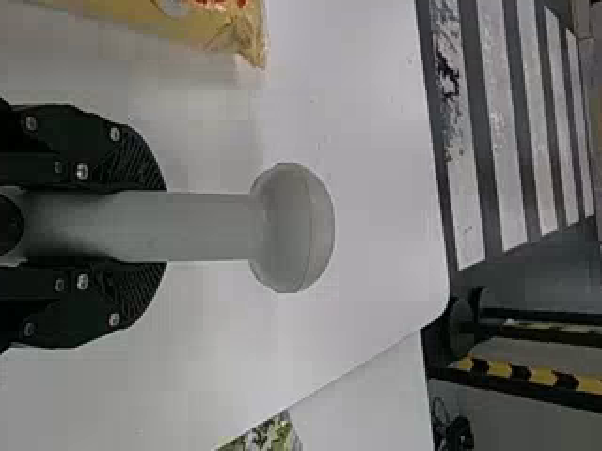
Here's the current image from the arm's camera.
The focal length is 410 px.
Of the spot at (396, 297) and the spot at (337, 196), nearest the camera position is the spot at (337, 196).
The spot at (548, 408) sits 6 ft from the camera.
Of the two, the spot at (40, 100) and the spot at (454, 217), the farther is the spot at (454, 217).
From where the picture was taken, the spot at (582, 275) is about 15 ft away.
